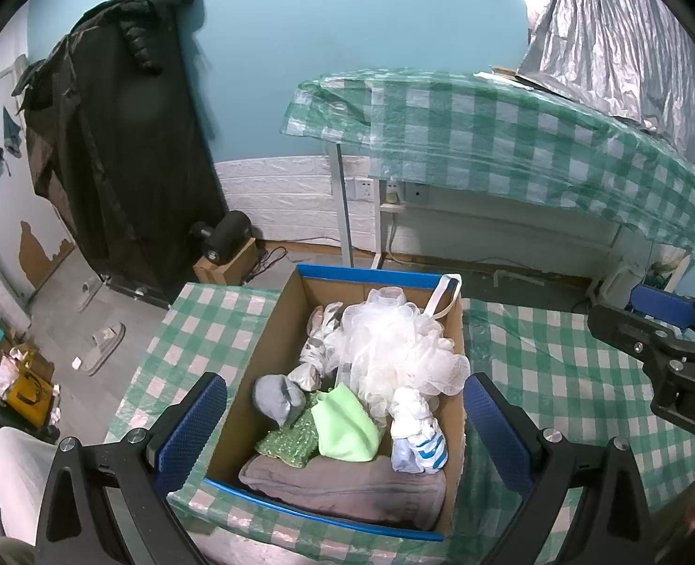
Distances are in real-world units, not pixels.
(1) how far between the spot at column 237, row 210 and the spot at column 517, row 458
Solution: About 1259 mm.
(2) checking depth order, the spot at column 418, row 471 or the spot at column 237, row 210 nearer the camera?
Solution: The spot at column 418, row 471.
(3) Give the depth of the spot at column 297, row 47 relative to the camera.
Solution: About 624 mm.
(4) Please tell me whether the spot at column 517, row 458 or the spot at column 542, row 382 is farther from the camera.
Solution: The spot at column 542, row 382.
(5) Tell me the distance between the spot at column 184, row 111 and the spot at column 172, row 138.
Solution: About 120 mm.
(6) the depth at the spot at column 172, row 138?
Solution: About 762 mm.
